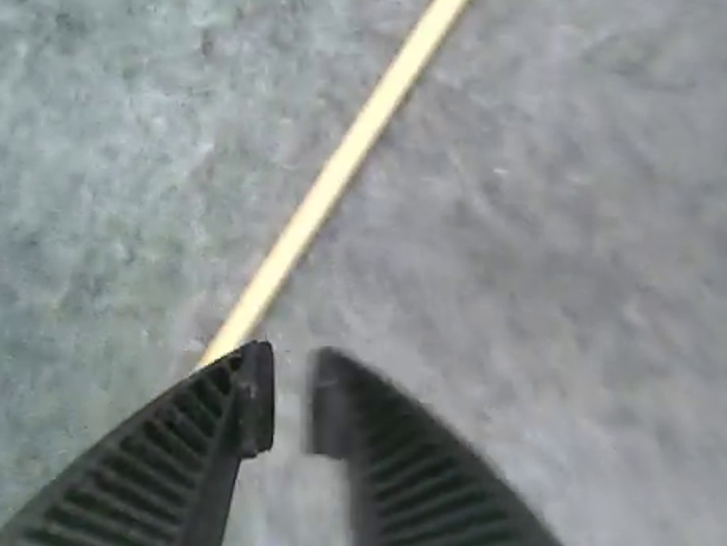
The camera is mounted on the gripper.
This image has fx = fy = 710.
What's the z-distance of point (94, 308) from the camera? In cm, please. Tell me briefly.
Answer:
18.1 cm, roughly.
Checking: how far is the chopstick @ (365, 130) from my camera right now? In cm, please. Tell me briefly.
Answer:
Somewhere near 17.1 cm.
If you stretched a string from point (483, 383) straight to point (419, 453), how long would it be? In cm, please. Tell me briefly.
Answer:
8.9 cm
Quick sanity check: point (232, 419) more than 9 cm out from the camera? Write 1 for yes and 0 for no.
Answer:
1
How far into the scene is point (419, 453), counting from the camera? In cm, please. Tell me briefly.
Answer:
Roughly 10.5 cm.
Depth to point (189, 488), please. In cm, please. Tell me briefly.
Answer:
Close to 9.5 cm.
